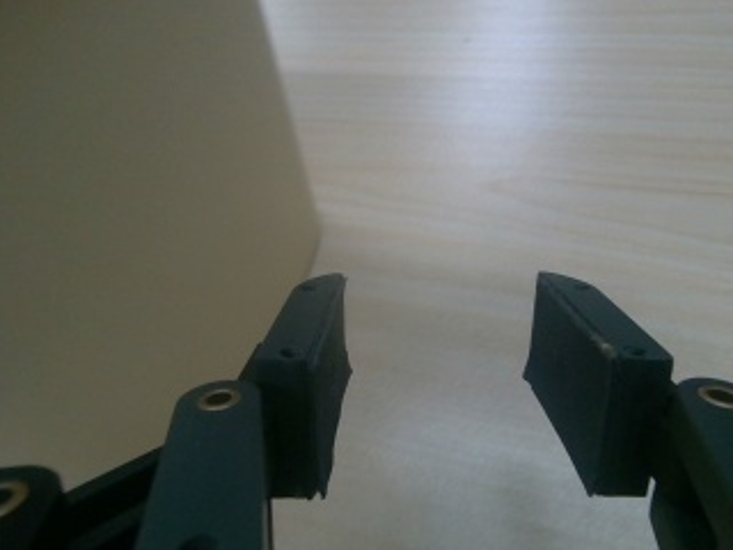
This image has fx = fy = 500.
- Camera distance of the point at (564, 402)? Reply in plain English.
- Measured from the camera, the point at (564, 402) is 83 millimeters away.
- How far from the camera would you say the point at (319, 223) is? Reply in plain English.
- The point at (319, 223) is at a depth of 199 millimeters.
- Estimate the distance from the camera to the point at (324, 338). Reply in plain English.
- By my estimate, the point at (324, 338) is 79 millimeters from the camera.
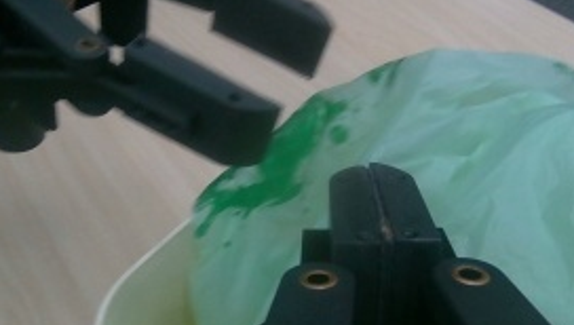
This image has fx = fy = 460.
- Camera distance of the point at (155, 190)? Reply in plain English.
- Measured from the camera, the point at (155, 190) is 368 millimeters away.
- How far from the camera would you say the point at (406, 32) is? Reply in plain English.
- The point at (406, 32) is at a depth of 447 millimeters.
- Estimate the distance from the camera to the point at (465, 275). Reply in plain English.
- By my estimate, the point at (465, 275) is 69 millimeters from the camera.
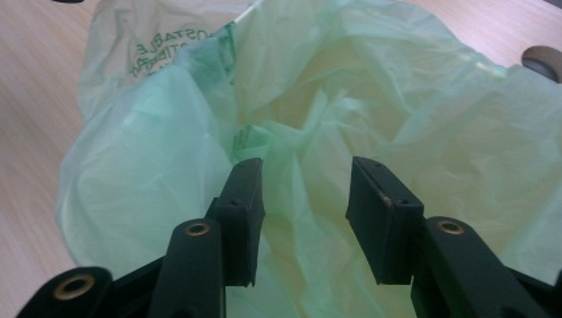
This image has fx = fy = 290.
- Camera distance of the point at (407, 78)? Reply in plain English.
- Measured from the camera, the point at (407, 78) is 135 millimeters away.
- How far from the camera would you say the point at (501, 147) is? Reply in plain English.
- The point at (501, 147) is at a depth of 96 millimeters.
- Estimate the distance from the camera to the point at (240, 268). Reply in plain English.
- By my estimate, the point at (240, 268) is 74 millimeters from the camera.
